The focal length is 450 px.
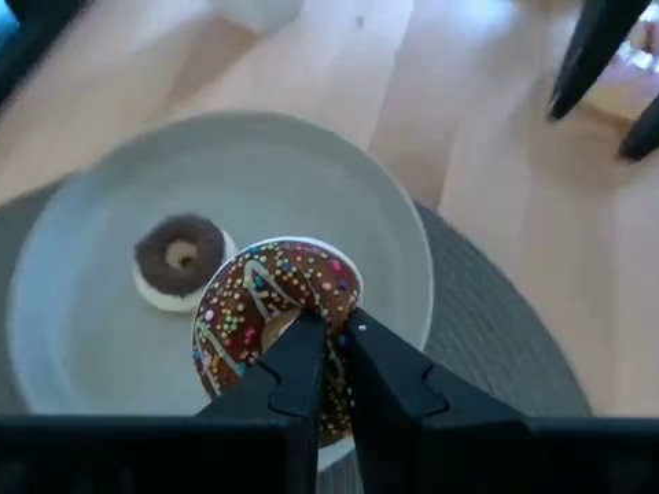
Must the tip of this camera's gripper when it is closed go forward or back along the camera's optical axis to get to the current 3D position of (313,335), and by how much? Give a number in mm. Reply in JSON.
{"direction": "back", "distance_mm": 23}

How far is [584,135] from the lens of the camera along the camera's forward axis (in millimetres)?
282

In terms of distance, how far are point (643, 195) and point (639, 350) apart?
93mm

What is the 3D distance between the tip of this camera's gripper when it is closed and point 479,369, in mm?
126

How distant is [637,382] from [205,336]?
0.668 ft

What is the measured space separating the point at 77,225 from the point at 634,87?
1.049 ft

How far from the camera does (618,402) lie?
0.206 meters

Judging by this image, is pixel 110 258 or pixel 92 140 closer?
pixel 110 258

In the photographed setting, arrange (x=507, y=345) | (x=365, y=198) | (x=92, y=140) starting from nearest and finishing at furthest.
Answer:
(x=507, y=345), (x=365, y=198), (x=92, y=140)

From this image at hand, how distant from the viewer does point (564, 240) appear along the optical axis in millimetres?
246

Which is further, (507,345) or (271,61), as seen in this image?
(271,61)

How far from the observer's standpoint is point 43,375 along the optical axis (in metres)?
0.185

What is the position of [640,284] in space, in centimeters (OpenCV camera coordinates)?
(15.5, 1.9, 23.4)

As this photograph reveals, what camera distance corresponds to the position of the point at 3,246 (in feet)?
0.767

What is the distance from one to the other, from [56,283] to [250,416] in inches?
7.84

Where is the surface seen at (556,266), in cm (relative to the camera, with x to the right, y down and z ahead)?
(11.6, 1.0, 23.8)

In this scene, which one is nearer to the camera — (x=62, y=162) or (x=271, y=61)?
(x=62, y=162)

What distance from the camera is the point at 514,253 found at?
0.241m

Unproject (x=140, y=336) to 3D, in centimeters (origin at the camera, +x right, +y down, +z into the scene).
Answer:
(-9.2, 4.4, 20.8)

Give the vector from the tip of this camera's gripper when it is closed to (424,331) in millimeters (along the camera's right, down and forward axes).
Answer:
(40, 16, 85)

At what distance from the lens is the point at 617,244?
0.804ft

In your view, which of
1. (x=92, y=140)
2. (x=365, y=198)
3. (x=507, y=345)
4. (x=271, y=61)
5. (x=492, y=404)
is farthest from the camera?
(x=271, y=61)

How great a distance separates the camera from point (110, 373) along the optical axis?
0.198 m

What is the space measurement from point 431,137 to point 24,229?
0.247 metres

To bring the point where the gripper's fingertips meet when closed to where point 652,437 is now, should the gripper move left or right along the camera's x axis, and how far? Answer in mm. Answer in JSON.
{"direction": "right", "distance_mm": 24}

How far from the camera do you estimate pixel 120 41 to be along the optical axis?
1.057 ft

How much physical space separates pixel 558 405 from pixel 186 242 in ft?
0.607
